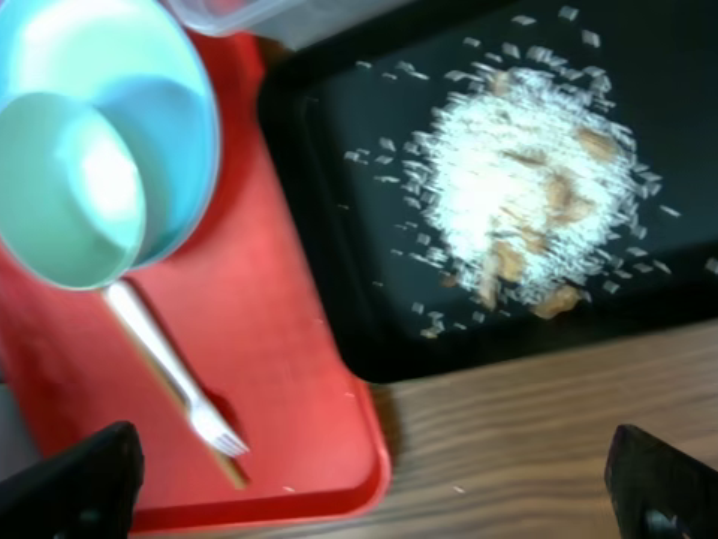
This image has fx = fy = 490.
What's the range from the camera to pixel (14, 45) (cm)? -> Approx. 31.7 cm
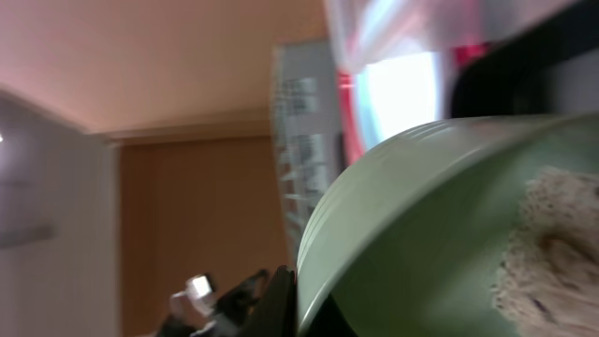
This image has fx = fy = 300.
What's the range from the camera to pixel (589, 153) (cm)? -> Approx. 10.0 cm
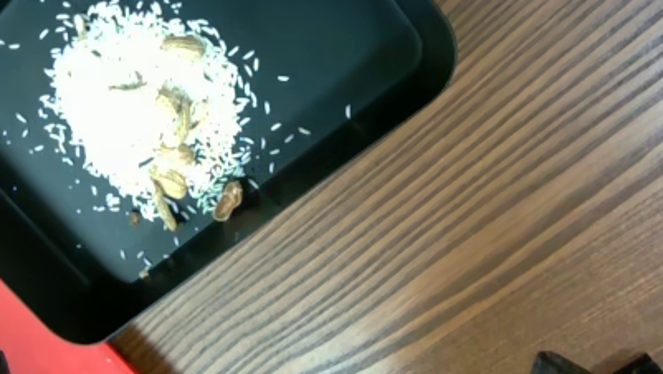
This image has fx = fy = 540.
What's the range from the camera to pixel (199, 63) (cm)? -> Approx. 27.4 cm
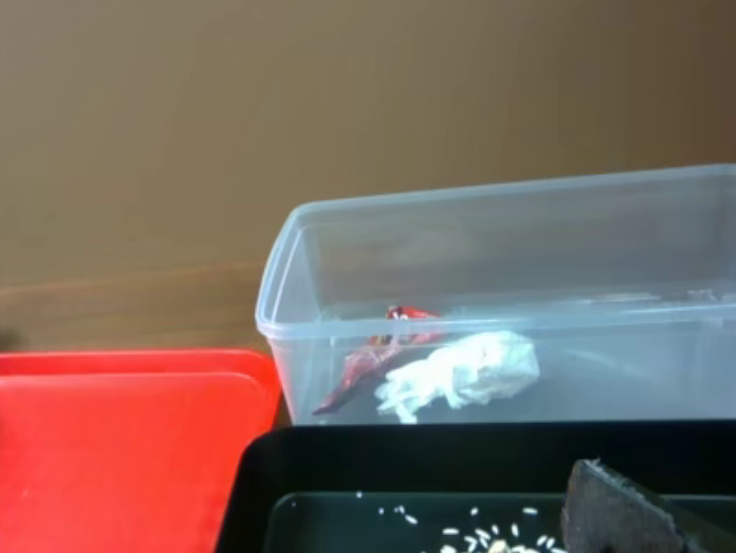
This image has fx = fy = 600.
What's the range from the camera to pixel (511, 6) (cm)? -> Approx. 53.2 cm
